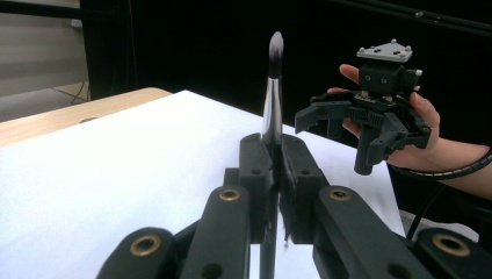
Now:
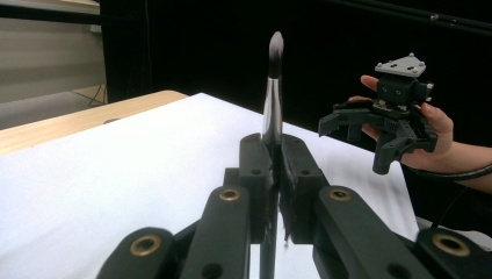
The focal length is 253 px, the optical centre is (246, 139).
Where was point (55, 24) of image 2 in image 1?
[32, 18]
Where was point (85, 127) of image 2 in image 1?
[59, 127]
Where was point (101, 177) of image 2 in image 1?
[73, 181]
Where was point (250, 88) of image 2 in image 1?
[240, 86]
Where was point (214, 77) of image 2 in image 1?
[201, 74]
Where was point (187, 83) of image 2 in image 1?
[173, 80]
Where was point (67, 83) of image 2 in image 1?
[48, 80]
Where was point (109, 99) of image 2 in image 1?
[92, 96]
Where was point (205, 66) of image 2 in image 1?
[192, 63]
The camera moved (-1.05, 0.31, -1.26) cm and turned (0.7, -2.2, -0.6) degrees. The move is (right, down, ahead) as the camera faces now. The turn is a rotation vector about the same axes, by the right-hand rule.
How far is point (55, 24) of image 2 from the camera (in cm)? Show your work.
Same point in image 1: (32, 18)
Lens distortion: small
Corrected for the turn = (32, 18) rotated by (-0.7, 2.2, 0.6) degrees = (50, 23)
Disparity in x = 50 - 55 = -5 px, too small to triangulate
Depth: about 134.9 cm
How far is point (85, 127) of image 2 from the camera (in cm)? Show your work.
Same point in image 1: (59, 127)
Lens distortion: small
Corrected for the turn = (59, 127) rotated by (-0.7, 2.2, 0.6) degrees = (74, 129)
Disparity in x = 74 - 85 = -11 px
Pixels from centre = 74 - 246 = -172 px
Depth = (focal length * move right - pixels from centre * move ahead) / disparity = (253 * (-1.05) - (-172) * (-1.26)) / (-11) = (-265.65 - 216.72) / (-11) = -482.37 / (-11) = 43.9 cm
